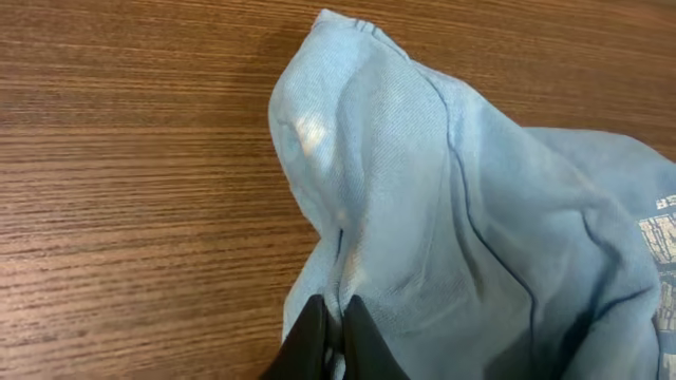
Find the distance between the blue cloth at (x=424, y=190) and the camera. [centimeters] Use a full sentence.
Seen from the camera, the blue cloth at (x=424, y=190) lies at a depth of 14.1 centimeters.
Checking: how far is the point at (x=532, y=94) from my camera right now, in centimeters? Use a full sentence.
The camera sees the point at (x=532, y=94) at a depth of 18.6 centimeters.
Find which of the point at (x=603, y=45) and the point at (x=260, y=251) lies farther from the camera. Use a full sentence.
Of the point at (x=603, y=45) and the point at (x=260, y=251), the camera is farther from the point at (x=603, y=45).
What distance is there between the blue cloth at (x=424, y=190) and the point at (x=273, y=248), in centimeters? Use a full sentence.
Between the blue cloth at (x=424, y=190) and the point at (x=273, y=248), the distance is 6.5 centimeters.
How far back from the lens is the point at (x=273, y=248), in centimeters? Use a full sentence.
From the look of it, the point at (x=273, y=248) is 13.0 centimeters from the camera.
Distance of the point at (x=185, y=89) from the lens, in centimeters? Use a full sentence.
The point at (x=185, y=89) sits 13.6 centimeters from the camera.
From where this photo was taken, how far away is the point at (x=128, y=330), in centimeters? Use a full sentence.
The point at (x=128, y=330) lies at roughly 11.2 centimeters from the camera.
